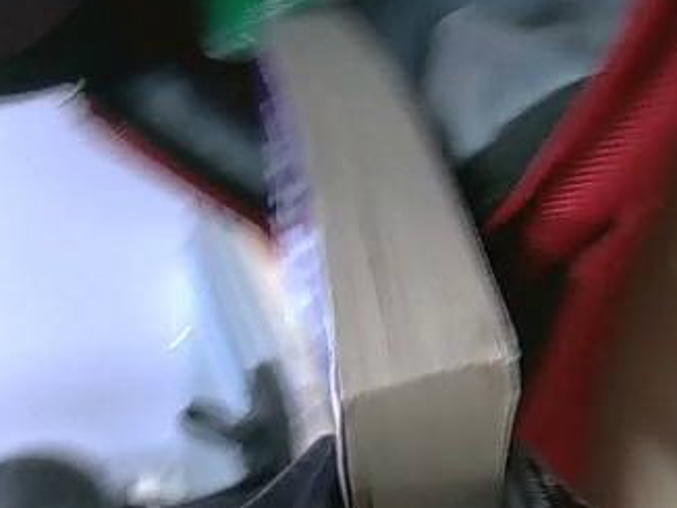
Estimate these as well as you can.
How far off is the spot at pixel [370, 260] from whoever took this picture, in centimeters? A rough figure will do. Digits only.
13

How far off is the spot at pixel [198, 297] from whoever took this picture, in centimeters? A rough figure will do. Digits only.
59

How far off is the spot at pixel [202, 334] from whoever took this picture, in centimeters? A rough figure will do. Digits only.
58

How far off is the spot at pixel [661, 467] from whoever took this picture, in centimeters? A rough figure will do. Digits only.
16

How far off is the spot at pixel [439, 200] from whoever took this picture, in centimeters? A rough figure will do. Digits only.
14

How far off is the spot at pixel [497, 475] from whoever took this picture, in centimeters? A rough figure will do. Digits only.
12

